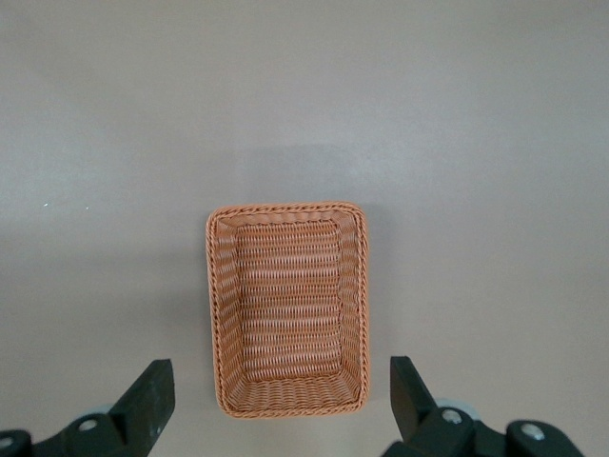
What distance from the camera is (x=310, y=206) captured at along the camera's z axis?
56.0 cm

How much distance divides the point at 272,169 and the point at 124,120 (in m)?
0.254

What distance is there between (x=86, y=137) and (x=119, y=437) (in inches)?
24.42

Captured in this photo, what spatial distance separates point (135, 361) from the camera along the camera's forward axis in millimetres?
629

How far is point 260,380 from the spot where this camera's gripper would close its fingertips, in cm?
51.9

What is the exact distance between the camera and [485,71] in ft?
1.961

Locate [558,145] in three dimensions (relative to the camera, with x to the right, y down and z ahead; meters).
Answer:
(0.421, -0.142, 0.610)

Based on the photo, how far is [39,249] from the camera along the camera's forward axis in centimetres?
61.1

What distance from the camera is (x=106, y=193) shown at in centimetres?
60.6

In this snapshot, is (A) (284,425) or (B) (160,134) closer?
(B) (160,134)

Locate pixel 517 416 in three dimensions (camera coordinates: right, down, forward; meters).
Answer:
(0.378, 0.335, 0.654)

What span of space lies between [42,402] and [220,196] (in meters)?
0.472

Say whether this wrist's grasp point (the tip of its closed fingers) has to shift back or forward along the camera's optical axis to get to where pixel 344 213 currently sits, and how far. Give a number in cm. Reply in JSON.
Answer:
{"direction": "forward", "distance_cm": 41.4}

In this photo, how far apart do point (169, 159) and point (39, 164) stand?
0.215 m

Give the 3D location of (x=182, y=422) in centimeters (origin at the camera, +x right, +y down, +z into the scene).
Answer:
(-21.8, 33.7, 64.1)

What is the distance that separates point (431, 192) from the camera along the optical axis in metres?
0.616

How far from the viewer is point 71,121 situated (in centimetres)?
59.5

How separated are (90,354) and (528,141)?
0.825 m

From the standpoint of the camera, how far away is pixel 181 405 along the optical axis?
637mm

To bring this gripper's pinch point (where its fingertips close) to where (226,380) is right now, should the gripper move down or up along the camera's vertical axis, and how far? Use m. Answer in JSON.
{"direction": "down", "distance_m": 0.183}

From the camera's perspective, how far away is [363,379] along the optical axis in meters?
0.587

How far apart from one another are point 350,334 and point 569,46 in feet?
1.942

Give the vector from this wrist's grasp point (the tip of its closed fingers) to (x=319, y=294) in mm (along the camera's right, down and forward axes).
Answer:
(32, 50, 461)
